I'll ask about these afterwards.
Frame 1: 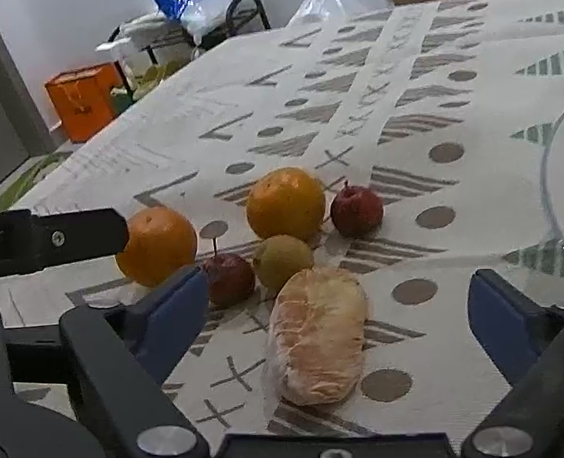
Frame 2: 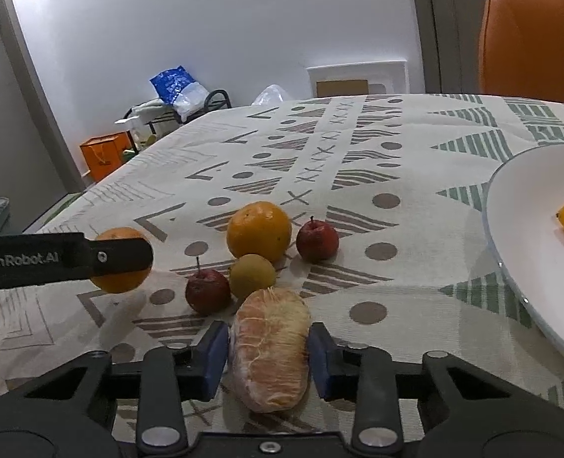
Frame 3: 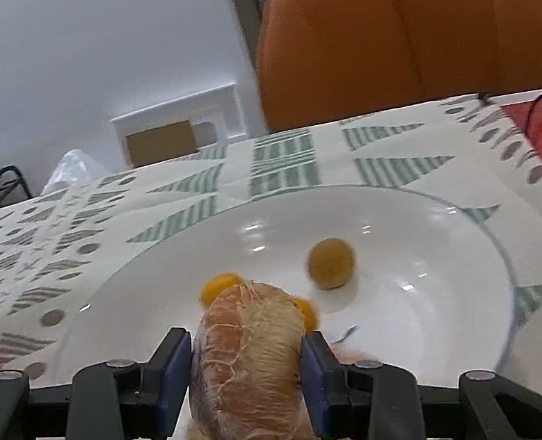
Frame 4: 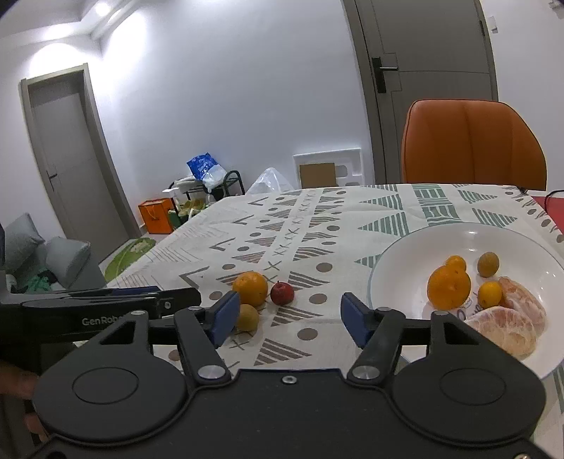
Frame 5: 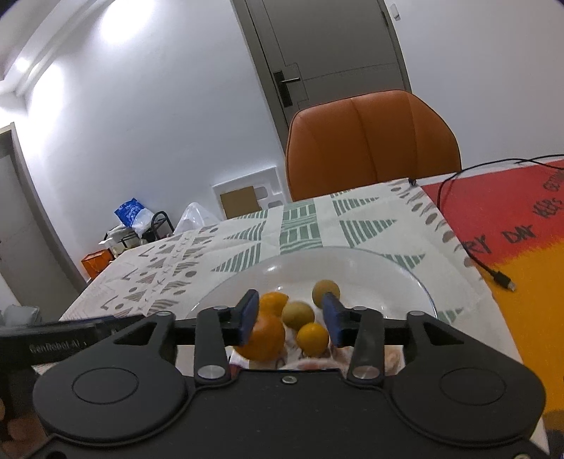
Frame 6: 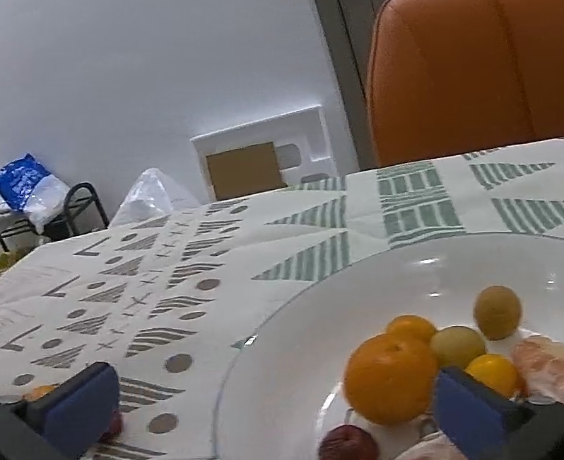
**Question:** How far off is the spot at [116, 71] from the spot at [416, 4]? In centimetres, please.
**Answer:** 132.9

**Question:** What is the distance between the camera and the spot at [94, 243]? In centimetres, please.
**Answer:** 56.5

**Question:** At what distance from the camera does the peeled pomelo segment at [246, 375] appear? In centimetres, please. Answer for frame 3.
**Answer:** 11.7

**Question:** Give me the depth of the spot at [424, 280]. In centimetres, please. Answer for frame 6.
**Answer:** 27.9

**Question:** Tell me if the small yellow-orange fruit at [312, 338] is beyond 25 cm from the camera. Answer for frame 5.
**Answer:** No.

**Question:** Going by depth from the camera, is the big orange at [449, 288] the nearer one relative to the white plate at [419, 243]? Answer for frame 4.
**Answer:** Yes.

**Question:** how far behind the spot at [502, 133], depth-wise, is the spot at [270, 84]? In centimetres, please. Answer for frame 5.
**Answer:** 74.8

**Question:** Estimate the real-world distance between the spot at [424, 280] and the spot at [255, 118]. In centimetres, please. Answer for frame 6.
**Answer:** 152.5

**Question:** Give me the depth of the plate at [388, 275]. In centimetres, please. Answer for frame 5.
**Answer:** 19.8

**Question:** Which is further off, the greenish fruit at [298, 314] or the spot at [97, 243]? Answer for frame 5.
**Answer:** spot at [97, 243]

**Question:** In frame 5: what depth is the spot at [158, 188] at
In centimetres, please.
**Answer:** 176.9

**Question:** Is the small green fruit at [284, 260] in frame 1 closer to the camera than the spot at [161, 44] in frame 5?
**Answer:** Yes.

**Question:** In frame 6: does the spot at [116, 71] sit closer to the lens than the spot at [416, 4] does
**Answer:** No.

